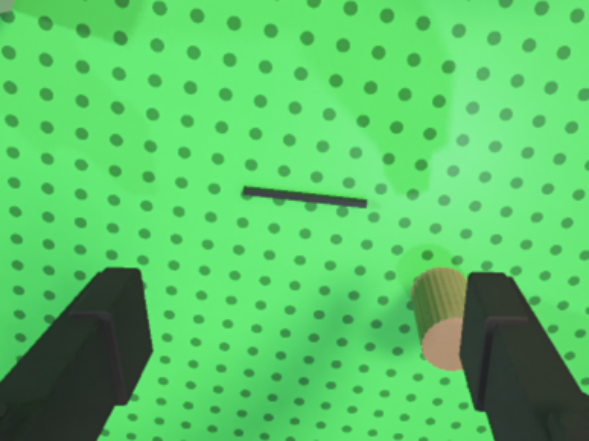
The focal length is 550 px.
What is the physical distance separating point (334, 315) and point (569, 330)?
9.2 centimetres

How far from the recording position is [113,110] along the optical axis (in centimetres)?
18.1

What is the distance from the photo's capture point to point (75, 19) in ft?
0.55

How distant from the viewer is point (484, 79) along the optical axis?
16.7 cm

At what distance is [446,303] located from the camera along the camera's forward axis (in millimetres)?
181

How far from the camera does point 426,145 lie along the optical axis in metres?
0.18

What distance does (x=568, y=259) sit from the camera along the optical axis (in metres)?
0.19

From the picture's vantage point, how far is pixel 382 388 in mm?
228

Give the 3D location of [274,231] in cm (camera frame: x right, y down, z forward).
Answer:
(-0.7, 0.4, 19.8)

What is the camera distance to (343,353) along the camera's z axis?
22.1 cm

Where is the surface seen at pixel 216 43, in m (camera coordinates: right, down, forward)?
(-0.024, -0.055, 0.168)
